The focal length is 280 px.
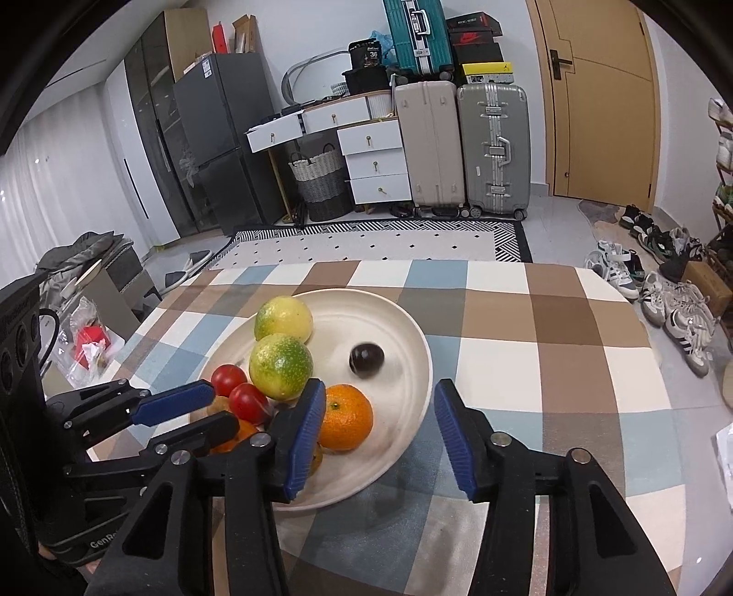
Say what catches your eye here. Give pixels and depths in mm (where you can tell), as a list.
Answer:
- wooden door (596, 96)
- dark fridge (216, 142): 1686 mm
- woven basket (321, 184): 1867 mm
- checked cloth (550, 321): 255 mm

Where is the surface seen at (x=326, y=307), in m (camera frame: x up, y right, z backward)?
(0.011, -0.059, -0.307)

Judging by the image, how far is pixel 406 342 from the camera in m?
0.249

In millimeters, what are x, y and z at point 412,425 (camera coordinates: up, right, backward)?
(-75, 23, -185)

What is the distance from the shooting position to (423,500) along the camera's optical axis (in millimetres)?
161

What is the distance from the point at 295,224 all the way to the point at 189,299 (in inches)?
72.92

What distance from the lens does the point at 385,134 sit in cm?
147.7

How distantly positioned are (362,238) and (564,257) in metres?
1.198

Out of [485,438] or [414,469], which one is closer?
[485,438]

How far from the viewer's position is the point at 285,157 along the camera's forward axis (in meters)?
2.001

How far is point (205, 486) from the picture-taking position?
0.067 metres

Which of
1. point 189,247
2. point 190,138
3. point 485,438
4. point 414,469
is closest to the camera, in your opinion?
point 485,438

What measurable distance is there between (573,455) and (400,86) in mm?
1795

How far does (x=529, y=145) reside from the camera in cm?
122.4

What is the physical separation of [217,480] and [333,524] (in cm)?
12.9

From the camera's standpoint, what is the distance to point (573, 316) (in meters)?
0.252

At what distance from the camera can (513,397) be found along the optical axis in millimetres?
206

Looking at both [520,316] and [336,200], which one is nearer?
[520,316]
